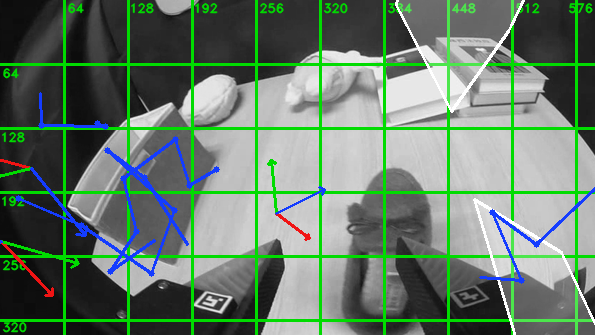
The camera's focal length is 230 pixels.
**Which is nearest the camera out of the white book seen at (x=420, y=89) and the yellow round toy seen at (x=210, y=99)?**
The white book is nearer the lens.

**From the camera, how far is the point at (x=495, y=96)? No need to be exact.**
Depth: 27 centimetres.

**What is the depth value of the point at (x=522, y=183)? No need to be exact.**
Close to 22 centimetres.

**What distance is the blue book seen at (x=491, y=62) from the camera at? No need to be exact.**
About 27 centimetres.

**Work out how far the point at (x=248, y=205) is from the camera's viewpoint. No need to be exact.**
The point at (x=248, y=205) sits about 38 centimetres away.

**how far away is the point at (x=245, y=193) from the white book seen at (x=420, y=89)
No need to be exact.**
Just about 38 centimetres.

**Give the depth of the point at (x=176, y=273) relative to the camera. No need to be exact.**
Depth: 33 centimetres.

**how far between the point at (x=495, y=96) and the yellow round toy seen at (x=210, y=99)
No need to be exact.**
Best guess: 62 centimetres.

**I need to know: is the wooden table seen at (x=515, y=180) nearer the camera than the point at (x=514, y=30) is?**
yes

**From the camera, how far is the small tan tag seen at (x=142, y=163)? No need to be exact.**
About 29 centimetres.

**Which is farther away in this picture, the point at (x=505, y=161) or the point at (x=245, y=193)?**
The point at (x=245, y=193) is more distant.

